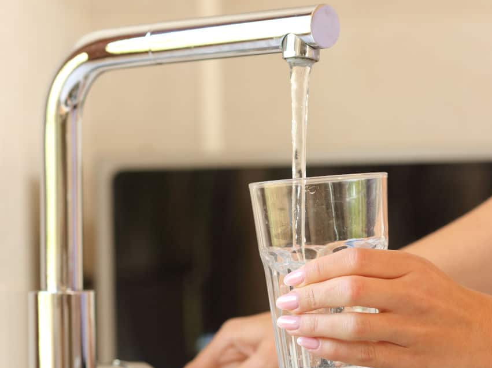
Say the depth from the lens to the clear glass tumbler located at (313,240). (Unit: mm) Estimated at 791 millimeters.
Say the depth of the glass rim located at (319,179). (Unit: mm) Estimated at 773 millimeters.
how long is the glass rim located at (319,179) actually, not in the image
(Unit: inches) close to 3.3 inches
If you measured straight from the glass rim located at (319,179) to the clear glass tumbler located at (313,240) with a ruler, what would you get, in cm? Around 4.1 centimeters.
